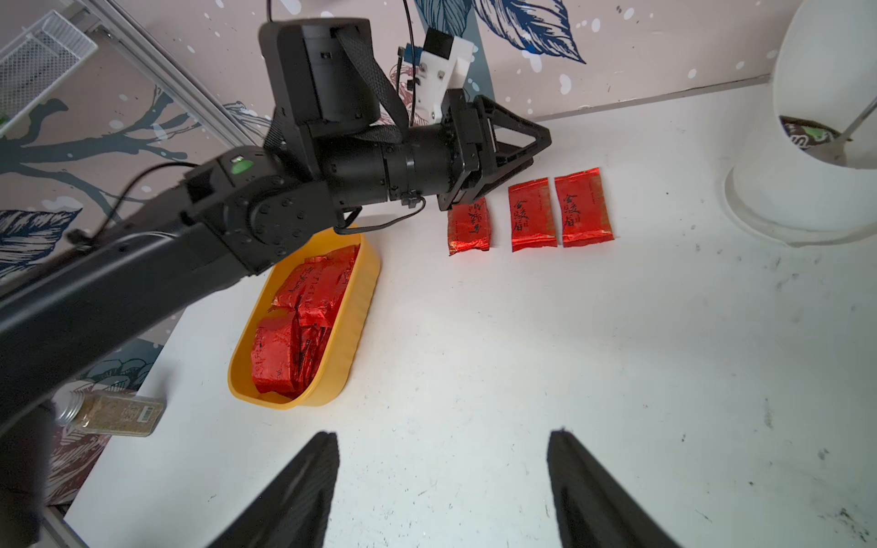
> How far is the fingertip position from the shallow yellow-orange plastic storage box seen at column 333, row 371? Report lengths in cm. Reply in plain English.
The separation between the fingertips and the shallow yellow-orange plastic storage box seen at column 333, row 371 measures 31.3 centimetres.
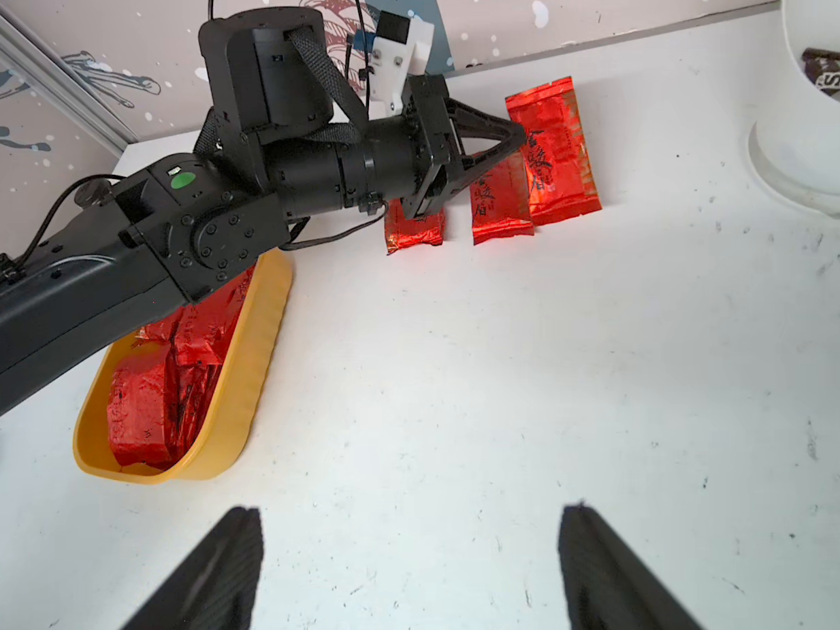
> How far is the fingertip position from the shallow yellow-orange plastic storage box seen at column 220, row 443? Report lengths in cm. Reply in plain English.
The separation between the fingertips and the shallow yellow-orange plastic storage box seen at column 220, row 443 measures 34.2 centimetres.
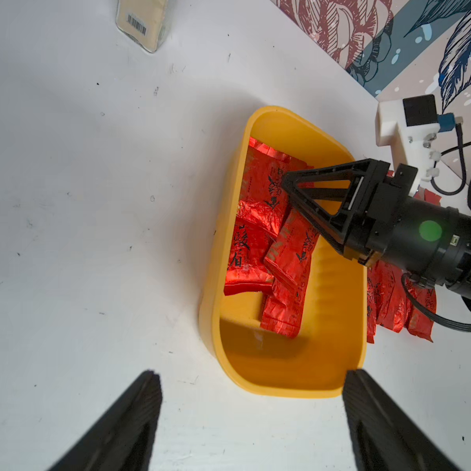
> How far is the fingertip position from the shallow yellow-orange plastic storage box seen at column 336, row 291? Report lengths in cm. Reply in plain English.
The separation between the fingertips and the shallow yellow-orange plastic storage box seen at column 336, row 291 measures 21.9 centimetres.
